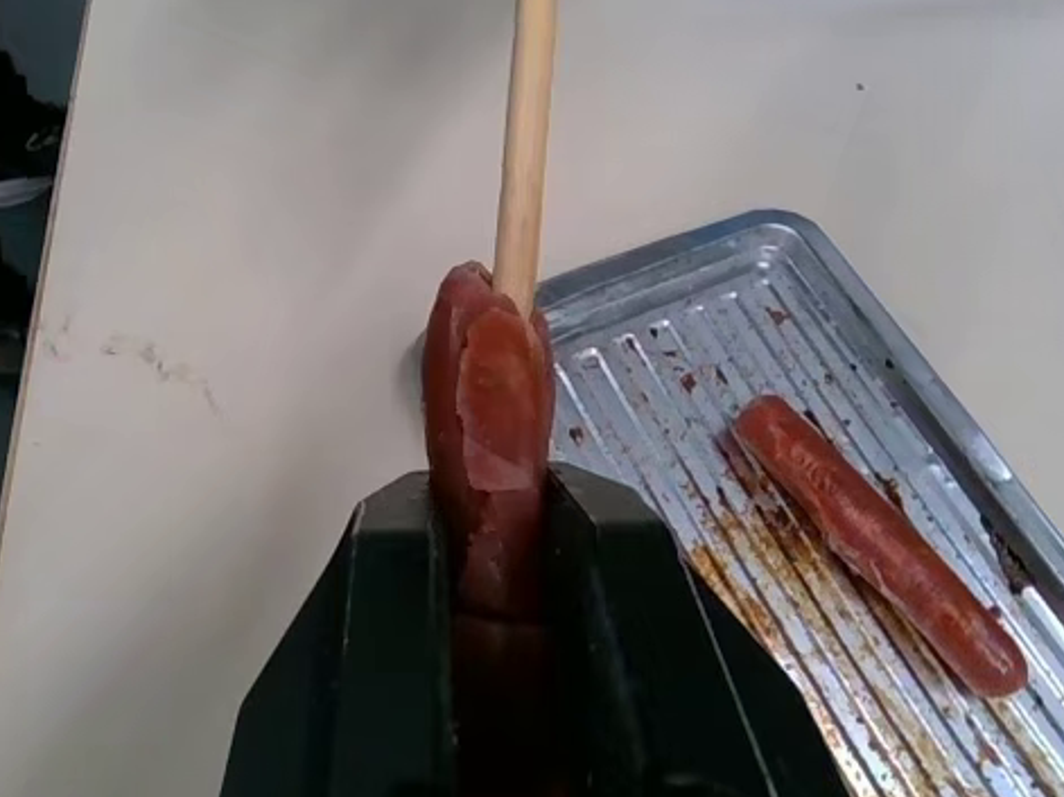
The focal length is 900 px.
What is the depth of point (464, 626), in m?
0.084
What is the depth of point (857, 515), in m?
0.221
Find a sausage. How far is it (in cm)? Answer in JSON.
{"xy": [870, 533], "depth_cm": 22.0}
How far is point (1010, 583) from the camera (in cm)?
23.2
